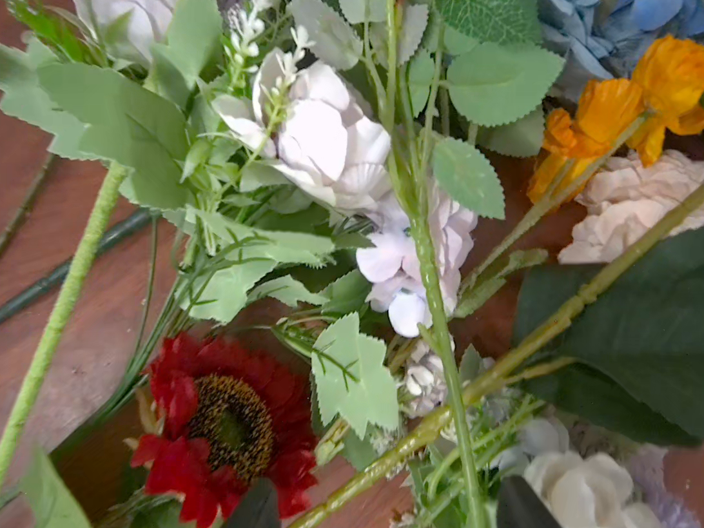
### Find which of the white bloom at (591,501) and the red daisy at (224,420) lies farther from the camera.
The red daisy.

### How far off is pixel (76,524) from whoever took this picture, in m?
Roughly 0.195 m.

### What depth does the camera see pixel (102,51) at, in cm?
Roughly 18.4 cm.

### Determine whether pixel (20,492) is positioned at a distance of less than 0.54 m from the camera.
Yes.

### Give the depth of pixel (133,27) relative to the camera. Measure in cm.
Roughly 18.4 cm.

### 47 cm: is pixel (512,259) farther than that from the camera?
No.

